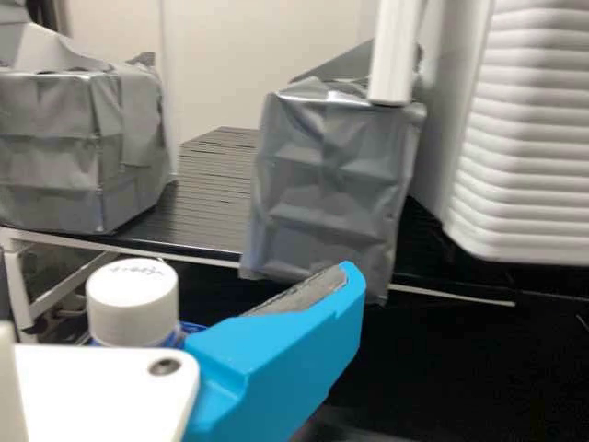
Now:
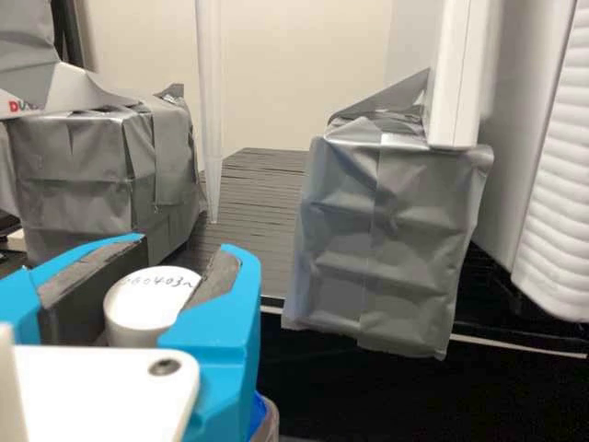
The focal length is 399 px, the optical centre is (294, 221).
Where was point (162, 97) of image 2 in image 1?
[132, 64]
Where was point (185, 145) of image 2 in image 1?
[153, 109]
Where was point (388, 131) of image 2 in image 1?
[335, 89]
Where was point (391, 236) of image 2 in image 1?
[337, 188]
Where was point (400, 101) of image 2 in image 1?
[355, 70]
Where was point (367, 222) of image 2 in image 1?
[316, 174]
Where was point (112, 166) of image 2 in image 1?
[79, 122]
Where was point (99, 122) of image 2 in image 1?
[67, 78]
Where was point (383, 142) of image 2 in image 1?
[329, 98]
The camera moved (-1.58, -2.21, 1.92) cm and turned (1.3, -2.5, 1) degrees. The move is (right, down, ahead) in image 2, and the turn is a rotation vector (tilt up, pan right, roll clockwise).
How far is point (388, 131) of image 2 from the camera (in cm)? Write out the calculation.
Match in image 1: (335, 89)
Lens distortion: small
With the camera's turn undone = (335, 89) rotated by (-1.3, 2.5, -1) degrees = (350, 97)
Shift in x = 350 − 388 = -38 px
Pixels from centre = 350 − 294 = 56 px
Depth = (focal length × move right − pixels from centre × move ahead) ÷ shift = (399 × (-1.58) − 56 × 1.92) ÷ (-38) = (-630.42 − 107.52) ÷ (-38) = -737.94 ÷ (-38) = 19.4 cm
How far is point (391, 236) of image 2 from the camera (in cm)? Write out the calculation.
Match in image 1: (337, 188)
Lens distortion: small
With the camera's turn undone = (337, 188) rotated by (-1.3, 2.5, -1) degrees = (354, 196)
Shift in y = 196 − 236 = -40 px
Pixels from centre = 196 − 221 = -25 px
Depth = (focal length × move down − pixels from centre × move ahead) ÷ shift = (399 × (-2.21) − (-25) × 1.92) ÷ (-40) = (-881.79 − (-48)) ÷ (-40) = -833.79 ÷ (-40) = 20.8 cm
